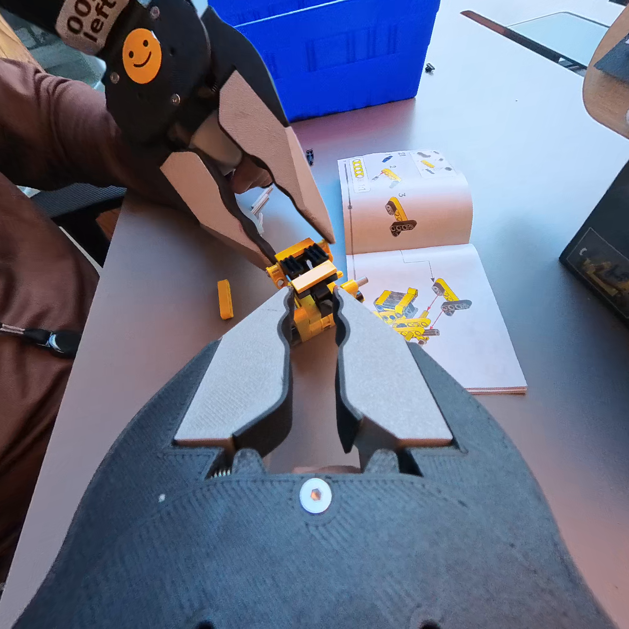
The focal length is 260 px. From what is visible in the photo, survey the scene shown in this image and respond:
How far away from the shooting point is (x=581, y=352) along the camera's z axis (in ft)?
0.539

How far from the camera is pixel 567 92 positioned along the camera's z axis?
308 mm

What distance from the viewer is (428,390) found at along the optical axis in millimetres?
76

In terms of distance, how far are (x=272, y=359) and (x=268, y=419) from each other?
0.022 meters

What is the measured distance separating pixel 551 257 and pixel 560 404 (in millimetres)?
114

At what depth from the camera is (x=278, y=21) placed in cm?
27.3

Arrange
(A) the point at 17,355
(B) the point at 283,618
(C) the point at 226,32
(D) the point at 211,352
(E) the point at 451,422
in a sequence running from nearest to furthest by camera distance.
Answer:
(B) the point at 283,618 < (E) the point at 451,422 < (D) the point at 211,352 < (C) the point at 226,32 < (A) the point at 17,355

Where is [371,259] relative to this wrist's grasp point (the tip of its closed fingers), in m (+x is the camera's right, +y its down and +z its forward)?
(0.048, -0.032, 0.067)

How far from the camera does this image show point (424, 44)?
30.2 centimetres

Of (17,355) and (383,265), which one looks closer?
(383,265)

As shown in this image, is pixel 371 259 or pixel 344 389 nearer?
pixel 344 389

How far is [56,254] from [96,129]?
15.2 cm

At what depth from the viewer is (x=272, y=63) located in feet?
0.999

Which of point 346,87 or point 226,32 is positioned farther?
point 346,87

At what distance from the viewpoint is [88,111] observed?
280mm

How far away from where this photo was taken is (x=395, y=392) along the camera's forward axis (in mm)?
76

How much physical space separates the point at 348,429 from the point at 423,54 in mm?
429

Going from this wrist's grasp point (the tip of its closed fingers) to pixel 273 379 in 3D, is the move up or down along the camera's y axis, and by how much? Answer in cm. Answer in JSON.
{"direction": "down", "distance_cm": 3.4}

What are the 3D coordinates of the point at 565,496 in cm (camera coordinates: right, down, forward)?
(12.5, 9.1, 13.1)

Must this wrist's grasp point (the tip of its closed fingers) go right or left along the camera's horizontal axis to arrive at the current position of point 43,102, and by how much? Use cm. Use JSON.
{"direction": "left", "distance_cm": 29.1}

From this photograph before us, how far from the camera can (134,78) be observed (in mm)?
150

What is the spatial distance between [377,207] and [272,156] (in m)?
0.103

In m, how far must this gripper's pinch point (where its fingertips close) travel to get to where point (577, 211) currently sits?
0.240

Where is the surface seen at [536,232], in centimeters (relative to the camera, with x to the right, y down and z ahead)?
(18.1, -6.7, 21.5)

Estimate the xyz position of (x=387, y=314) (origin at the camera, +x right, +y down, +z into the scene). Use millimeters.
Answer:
(54, 0, 194)

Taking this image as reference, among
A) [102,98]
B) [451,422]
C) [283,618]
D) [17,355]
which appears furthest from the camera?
[102,98]

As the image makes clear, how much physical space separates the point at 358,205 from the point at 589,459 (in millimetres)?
212
